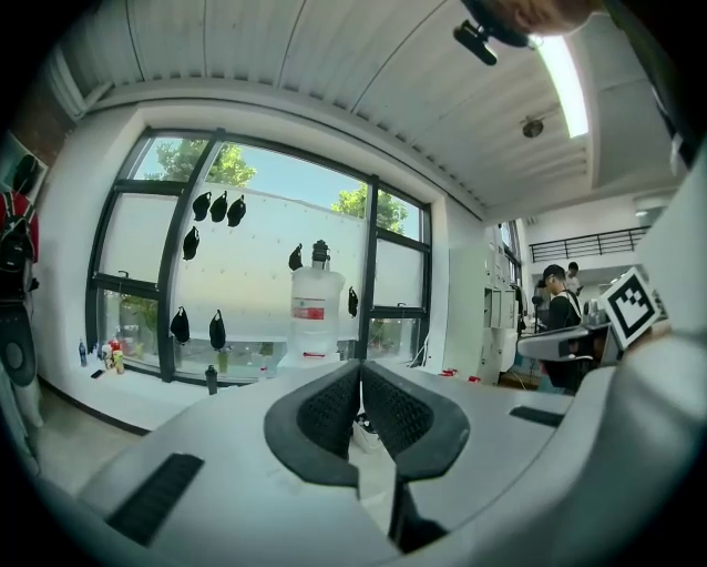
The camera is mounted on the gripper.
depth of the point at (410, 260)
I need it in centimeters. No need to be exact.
Maybe 194 cm.
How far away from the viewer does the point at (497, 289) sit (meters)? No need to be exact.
1.50 m.
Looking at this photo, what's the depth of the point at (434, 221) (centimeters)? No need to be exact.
About 204 cm.
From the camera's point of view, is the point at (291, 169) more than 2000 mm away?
no
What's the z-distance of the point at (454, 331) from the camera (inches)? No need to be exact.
65 in or so.
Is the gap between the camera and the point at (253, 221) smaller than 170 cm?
yes
